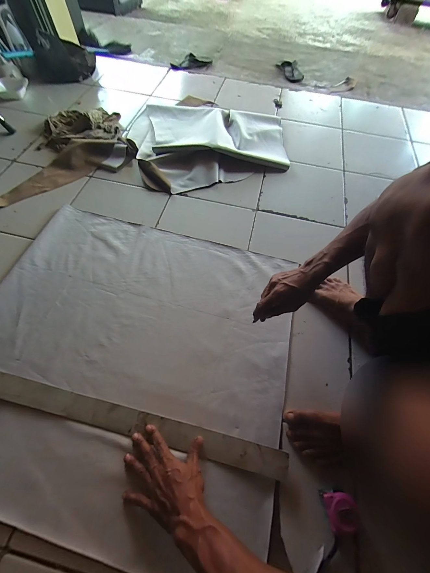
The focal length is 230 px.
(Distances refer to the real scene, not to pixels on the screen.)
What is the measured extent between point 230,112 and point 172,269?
2.517 ft

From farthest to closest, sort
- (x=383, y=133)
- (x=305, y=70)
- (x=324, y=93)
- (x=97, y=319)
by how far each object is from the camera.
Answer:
(x=305, y=70), (x=324, y=93), (x=383, y=133), (x=97, y=319)

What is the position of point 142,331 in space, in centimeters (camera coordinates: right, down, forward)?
(-18.1, 11.3, 58.0)

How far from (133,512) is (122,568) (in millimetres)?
72

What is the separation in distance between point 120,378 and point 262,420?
0.33 m

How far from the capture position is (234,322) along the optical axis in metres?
0.60

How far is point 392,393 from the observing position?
352mm

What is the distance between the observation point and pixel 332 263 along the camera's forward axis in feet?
1.44

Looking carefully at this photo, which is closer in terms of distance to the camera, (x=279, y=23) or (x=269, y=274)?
(x=269, y=274)

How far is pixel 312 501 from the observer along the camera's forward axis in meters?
0.44

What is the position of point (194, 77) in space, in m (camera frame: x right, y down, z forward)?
(-0.105, -1.048, 1.167)

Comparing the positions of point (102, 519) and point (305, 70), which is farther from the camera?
point (305, 70)

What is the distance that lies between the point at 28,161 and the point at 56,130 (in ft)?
0.54

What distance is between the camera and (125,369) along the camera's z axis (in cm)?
53.6

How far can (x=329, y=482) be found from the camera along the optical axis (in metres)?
0.44

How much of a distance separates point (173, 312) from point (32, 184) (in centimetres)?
67.6

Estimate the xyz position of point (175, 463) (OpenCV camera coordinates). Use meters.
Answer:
(-0.070, 0.316, 0.415)

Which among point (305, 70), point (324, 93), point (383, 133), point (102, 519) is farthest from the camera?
point (305, 70)

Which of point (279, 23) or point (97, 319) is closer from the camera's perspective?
point (97, 319)

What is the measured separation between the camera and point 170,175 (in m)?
0.83

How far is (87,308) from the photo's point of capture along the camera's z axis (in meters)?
0.60

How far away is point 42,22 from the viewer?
3.333 ft

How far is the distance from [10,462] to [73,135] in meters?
1.01
